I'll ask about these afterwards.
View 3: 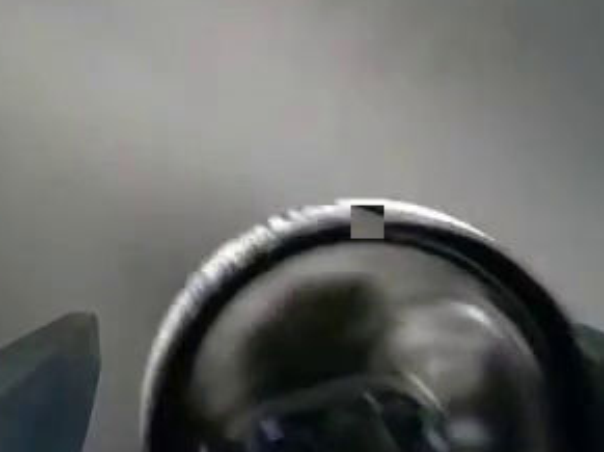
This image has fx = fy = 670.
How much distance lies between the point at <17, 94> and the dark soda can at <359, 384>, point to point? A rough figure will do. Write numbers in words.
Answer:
nineteen centimetres
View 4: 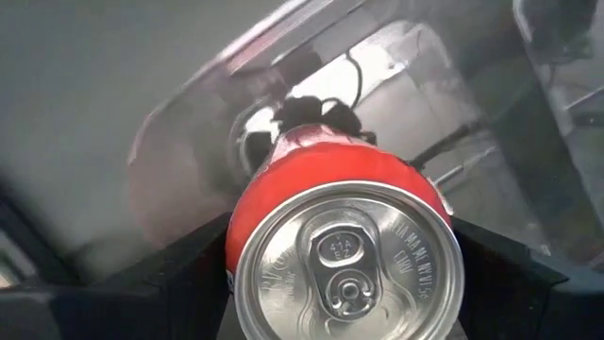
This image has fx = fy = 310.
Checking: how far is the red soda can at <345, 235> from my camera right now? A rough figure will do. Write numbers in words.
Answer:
seven centimetres
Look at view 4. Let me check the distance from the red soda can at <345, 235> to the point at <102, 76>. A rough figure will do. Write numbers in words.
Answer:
nineteen centimetres
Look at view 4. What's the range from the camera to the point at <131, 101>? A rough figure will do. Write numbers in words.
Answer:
nineteen centimetres
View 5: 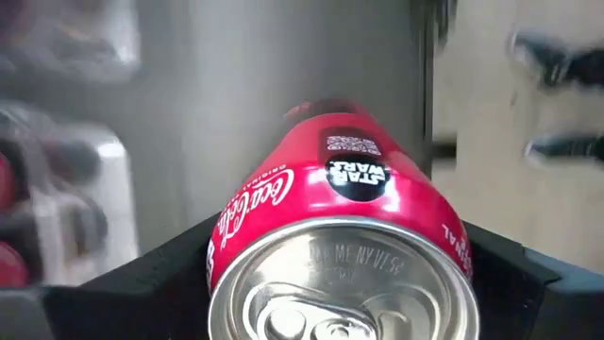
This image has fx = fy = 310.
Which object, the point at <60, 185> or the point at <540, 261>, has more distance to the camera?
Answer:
the point at <60, 185>
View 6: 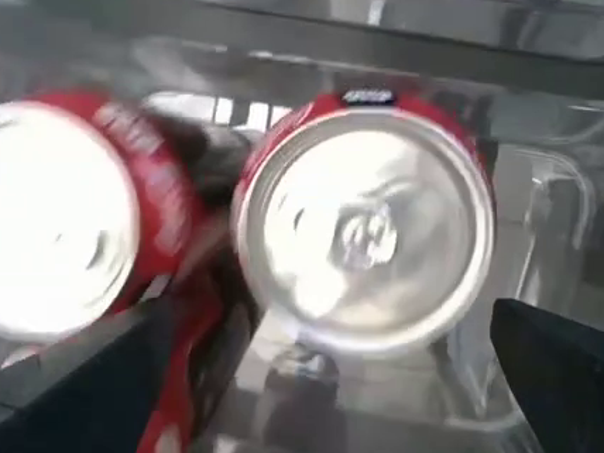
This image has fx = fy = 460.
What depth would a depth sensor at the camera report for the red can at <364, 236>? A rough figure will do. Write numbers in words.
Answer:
nine centimetres
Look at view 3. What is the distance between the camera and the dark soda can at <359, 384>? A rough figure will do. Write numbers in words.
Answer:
seven centimetres
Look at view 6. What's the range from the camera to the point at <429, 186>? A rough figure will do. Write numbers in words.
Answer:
nine centimetres
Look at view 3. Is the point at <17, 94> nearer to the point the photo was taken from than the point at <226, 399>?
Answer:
nope
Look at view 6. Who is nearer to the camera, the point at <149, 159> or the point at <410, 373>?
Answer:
the point at <149, 159>
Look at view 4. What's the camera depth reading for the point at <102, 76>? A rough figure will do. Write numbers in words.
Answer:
eighteen centimetres
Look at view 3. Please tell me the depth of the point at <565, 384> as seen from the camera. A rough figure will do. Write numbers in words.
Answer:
eight centimetres
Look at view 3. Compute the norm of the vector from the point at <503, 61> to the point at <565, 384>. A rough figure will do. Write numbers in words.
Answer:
seventeen centimetres
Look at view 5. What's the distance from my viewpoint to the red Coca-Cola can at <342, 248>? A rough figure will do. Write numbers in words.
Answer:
five centimetres
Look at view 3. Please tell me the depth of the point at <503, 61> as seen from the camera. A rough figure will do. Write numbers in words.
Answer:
twenty-three centimetres
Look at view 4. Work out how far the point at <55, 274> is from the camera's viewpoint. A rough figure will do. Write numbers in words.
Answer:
twenty centimetres
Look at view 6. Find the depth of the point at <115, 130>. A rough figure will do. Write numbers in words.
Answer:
ten centimetres
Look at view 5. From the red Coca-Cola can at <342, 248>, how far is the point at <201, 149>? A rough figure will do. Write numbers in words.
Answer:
twenty-two centimetres
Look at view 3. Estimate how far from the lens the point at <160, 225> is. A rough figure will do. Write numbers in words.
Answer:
twenty-two centimetres
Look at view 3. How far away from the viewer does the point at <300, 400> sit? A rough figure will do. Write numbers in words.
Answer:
seven centimetres
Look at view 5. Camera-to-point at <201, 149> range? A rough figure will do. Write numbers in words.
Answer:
twenty-five centimetres
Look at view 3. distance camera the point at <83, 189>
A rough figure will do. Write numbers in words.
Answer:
twenty-two centimetres
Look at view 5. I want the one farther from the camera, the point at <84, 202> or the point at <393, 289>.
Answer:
the point at <84, 202>
